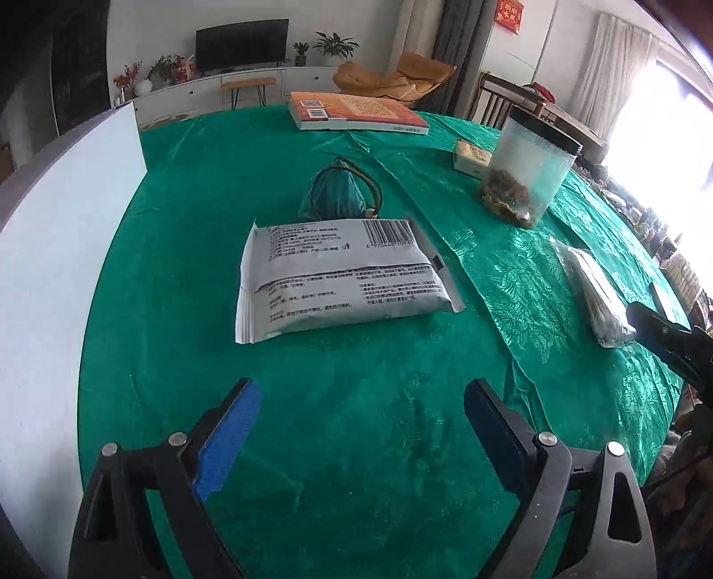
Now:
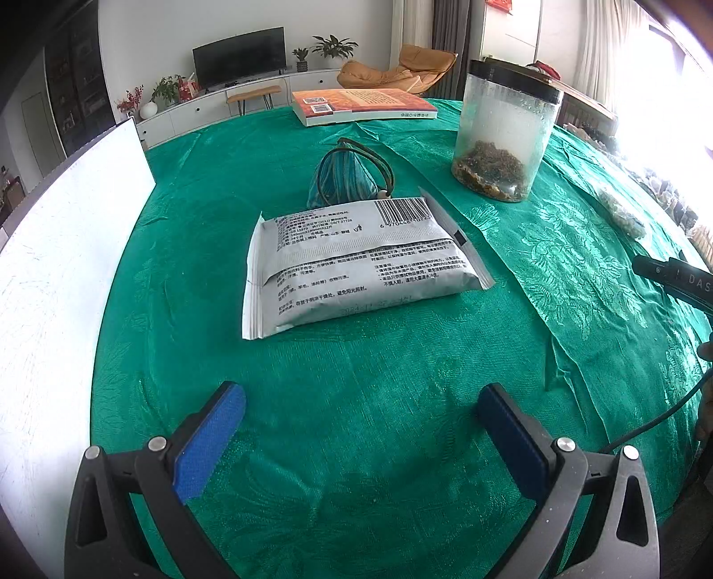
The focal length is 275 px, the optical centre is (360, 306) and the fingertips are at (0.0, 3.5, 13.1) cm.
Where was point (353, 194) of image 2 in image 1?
[343, 211]
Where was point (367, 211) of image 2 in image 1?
[355, 230]
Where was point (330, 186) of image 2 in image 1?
[322, 201]
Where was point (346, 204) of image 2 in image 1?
[336, 220]
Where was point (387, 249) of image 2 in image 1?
[371, 269]
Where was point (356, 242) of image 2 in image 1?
[343, 260]
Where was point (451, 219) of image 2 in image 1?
[431, 243]
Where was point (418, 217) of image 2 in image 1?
[402, 240]
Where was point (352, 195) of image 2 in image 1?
[342, 212]
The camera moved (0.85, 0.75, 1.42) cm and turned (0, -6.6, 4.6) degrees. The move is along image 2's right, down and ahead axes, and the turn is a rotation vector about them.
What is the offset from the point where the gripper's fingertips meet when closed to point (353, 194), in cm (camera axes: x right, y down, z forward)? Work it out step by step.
Match in image 1: (343, 211)
Lens distortion: too large to triangulate
Depth ~ 16.7 cm
Right of the camera ~ -0.5 cm
Down from the camera ~ -7.2 cm
From the fingertips = (right, down, depth) - fingertips = (-0.5, -7.2, 16.7) - (0.0, 3.5, 13.1) = (-0.5, -10.7, 3.6) cm
Between the fingers? no
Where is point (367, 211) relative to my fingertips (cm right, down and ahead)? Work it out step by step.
Match in image 1: (355, 230)
Lens distortion: too large to triangulate
Depth ~ 15.4 cm
Right of the camera ~ 0.4 cm
Down from the camera ~ -5.6 cm
From the fingertips = (right, down, depth) - fingertips = (0.4, -5.6, 15.4) - (0.0, 3.5, 13.1) = (0.4, -9.1, 2.3) cm
Between the fingers? no
